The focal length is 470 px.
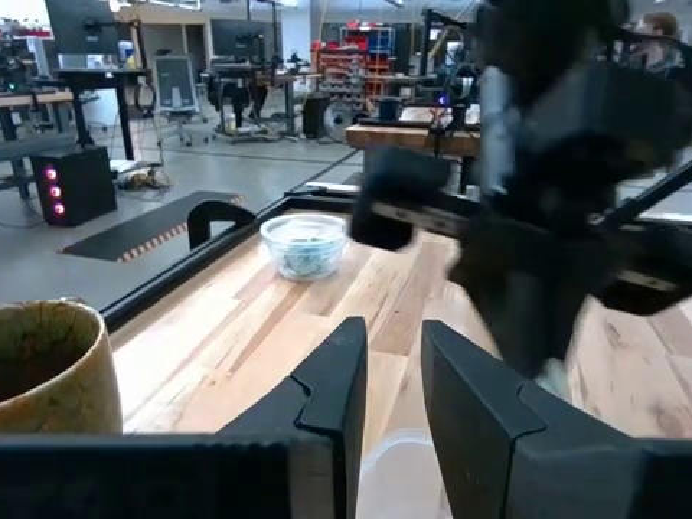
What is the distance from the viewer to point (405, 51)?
166.51 inches

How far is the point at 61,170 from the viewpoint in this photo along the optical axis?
3209 millimetres

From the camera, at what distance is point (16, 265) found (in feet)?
8.907

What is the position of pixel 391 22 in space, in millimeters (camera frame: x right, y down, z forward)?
(422, -2189, 4298)

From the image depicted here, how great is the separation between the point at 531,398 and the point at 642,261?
0.701 feet

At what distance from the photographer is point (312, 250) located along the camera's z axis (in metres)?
0.535

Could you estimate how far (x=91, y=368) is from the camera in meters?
0.219

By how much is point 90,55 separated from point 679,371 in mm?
3999

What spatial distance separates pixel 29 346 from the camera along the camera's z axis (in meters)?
0.260

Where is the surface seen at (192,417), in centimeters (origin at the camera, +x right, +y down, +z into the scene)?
(-11.0, 11.4, 33.7)

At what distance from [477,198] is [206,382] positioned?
0.258 m

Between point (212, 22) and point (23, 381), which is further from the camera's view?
point (212, 22)

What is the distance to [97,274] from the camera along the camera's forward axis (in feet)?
8.536

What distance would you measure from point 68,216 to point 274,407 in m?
3.780

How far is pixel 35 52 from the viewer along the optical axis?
3533 mm

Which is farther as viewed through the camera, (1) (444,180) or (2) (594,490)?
(1) (444,180)

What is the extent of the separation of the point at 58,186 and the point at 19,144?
0.517 meters

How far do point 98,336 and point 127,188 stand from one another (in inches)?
171.78

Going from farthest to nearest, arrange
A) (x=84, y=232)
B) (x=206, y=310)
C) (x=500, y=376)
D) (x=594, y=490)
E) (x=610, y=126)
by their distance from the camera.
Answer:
(x=84, y=232), (x=206, y=310), (x=610, y=126), (x=500, y=376), (x=594, y=490)

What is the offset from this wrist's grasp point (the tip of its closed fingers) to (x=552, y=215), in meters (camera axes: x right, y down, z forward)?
(0.087, -0.041, 0.114)

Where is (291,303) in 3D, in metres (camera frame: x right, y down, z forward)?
(-0.057, 0.047, 0.500)

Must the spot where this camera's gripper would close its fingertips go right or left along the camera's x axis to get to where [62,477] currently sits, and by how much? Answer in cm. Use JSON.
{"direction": "left", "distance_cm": 3.4}

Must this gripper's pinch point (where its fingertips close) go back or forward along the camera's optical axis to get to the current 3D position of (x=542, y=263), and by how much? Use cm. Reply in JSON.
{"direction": "forward", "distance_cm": 10.9}

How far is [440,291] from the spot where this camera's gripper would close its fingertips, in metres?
0.423

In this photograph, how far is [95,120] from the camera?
14.239 ft

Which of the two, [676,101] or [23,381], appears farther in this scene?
[23,381]

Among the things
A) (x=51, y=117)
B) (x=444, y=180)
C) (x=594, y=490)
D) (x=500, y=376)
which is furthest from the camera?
(x=51, y=117)
